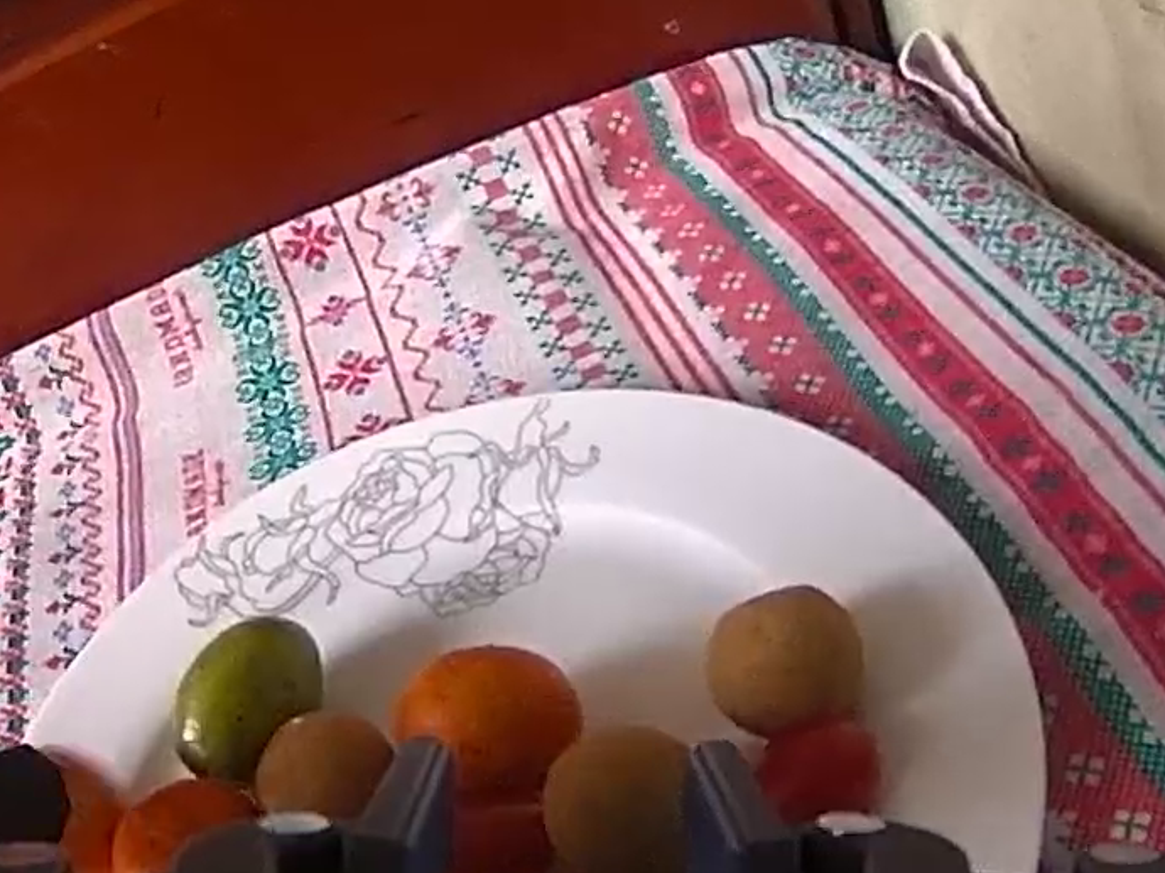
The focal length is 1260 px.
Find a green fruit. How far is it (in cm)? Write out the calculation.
Location: (250, 683)
Edge pixels: (182, 759), (305, 630)
Apparent size = sqrt((305 - 182)**2 + (759 - 630)**2) = 178 px
True size ~ 3.6 cm
Distance from the camera = focal length * true size / apparent size = 1260 * 3.6 / 178 = 25.5 cm
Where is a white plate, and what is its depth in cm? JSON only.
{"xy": [596, 531], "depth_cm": 27.5}
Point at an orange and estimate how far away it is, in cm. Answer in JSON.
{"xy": [503, 713], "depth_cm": 21.4}
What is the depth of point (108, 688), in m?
0.274
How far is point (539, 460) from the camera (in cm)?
28.9
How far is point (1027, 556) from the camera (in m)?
0.234
